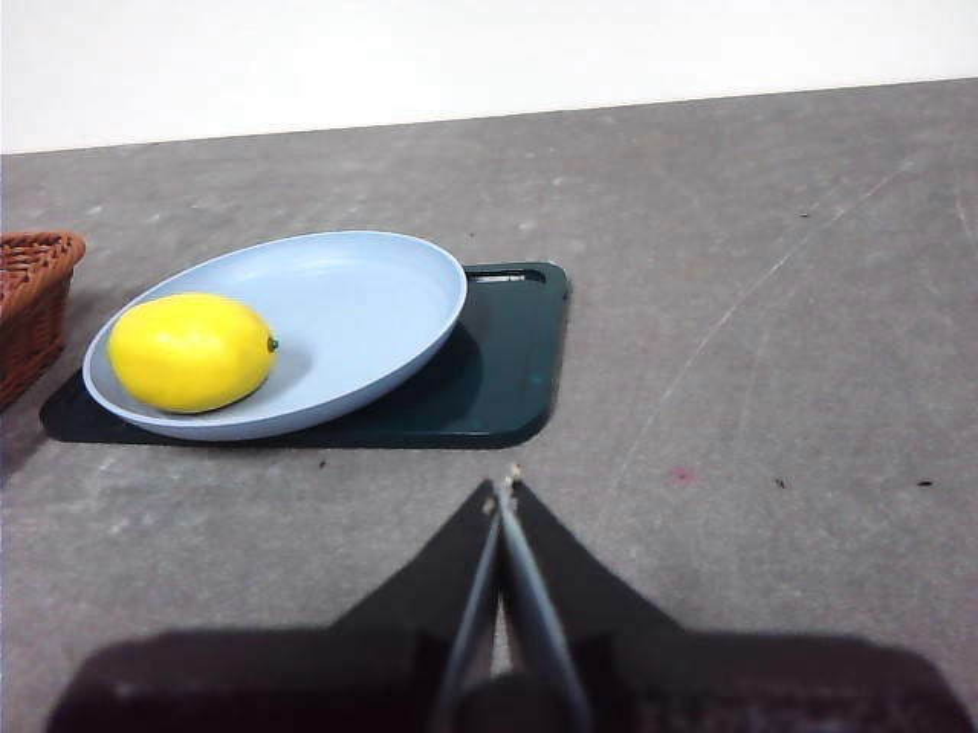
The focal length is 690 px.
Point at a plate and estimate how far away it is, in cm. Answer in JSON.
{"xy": [361, 306], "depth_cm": 40.7}
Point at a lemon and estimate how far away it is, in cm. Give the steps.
Position in the image: (188, 351)
Opposite edges: (181, 293), (204, 410)
Size in pixels = √((204 - 181)² + (410 - 293)²) = 119 px
Actual size ≈ 5.6 cm
Distance = focal length × actual size / size in pixels = 690 × 5.6 / 119 = 32.5 cm
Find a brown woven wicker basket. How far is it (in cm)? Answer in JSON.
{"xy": [38, 260], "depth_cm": 41.6}
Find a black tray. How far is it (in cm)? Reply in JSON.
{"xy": [483, 393], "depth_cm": 33.6}
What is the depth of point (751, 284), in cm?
39.8
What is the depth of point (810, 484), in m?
0.27
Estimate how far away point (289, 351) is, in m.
0.38
